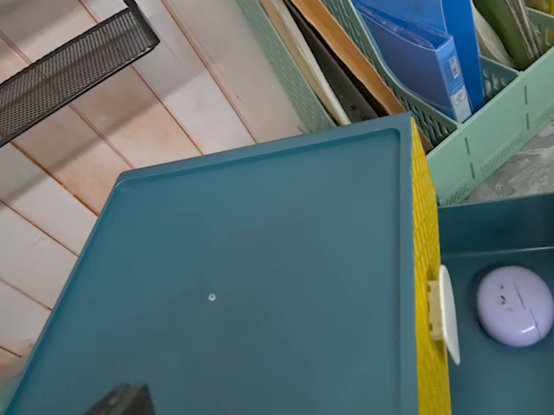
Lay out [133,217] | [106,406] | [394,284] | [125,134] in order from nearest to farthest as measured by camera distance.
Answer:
[106,406] < [394,284] < [133,217] < [125,134]

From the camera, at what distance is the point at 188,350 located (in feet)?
0.703

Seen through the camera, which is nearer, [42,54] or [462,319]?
[462,319]

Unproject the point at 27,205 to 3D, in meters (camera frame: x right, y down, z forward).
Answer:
(-0.265, -0.008, 0.545)

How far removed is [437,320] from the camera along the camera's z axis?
0.613 feet

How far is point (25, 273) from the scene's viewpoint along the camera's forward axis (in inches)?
23.12

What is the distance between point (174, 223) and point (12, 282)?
41.0 cm

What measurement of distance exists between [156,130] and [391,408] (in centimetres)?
45.7

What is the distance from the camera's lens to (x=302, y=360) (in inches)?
7.24

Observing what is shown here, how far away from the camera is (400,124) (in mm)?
220

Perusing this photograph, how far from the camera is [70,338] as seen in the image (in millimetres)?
252

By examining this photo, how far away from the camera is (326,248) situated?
0.206m

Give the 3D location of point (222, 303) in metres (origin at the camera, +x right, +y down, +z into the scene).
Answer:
(-0.023, 0.040, 0.219)

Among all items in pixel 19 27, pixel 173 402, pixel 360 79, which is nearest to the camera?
pixel 173 402

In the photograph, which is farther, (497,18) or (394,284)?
(497,18)

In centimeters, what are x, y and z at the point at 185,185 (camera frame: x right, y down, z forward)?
(-5.2, -1.4, 27.7)

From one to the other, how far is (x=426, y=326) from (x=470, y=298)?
13.4cm

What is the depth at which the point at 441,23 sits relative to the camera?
333 mm

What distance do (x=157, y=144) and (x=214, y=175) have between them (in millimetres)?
312

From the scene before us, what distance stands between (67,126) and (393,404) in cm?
46.6

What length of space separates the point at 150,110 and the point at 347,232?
39.2cm

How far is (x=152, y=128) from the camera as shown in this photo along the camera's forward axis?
0.547 metres
